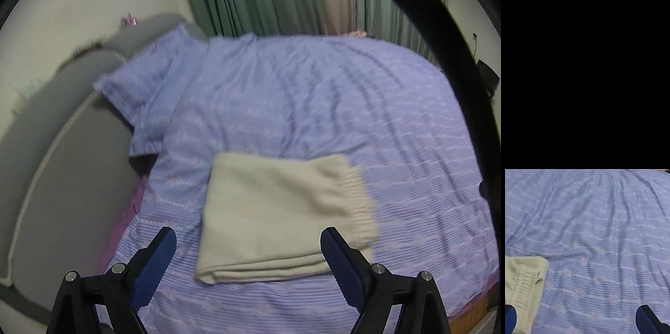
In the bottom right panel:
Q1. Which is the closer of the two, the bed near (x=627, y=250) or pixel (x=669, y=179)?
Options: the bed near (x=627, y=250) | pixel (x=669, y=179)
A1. the bed near (x=627, y=250)

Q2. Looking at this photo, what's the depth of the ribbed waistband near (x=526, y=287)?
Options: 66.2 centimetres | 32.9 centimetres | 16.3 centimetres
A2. 32.9 centimetres

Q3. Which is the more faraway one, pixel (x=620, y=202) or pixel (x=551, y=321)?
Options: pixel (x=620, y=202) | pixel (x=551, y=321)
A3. pixel (x=620, y=202)

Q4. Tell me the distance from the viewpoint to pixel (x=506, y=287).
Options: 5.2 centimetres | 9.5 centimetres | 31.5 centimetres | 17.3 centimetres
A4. 31.5 centimetres

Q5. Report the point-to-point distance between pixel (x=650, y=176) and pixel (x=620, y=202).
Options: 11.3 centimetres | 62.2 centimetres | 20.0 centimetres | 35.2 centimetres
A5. 62.2 centimetres

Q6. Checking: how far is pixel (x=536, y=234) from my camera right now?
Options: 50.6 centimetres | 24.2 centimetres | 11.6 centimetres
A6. 50.6 centimetres

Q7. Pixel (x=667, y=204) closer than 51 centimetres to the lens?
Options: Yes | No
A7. No

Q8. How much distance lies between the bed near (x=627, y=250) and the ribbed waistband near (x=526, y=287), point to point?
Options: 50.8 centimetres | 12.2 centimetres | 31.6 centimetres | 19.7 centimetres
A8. 31.6 centimetres

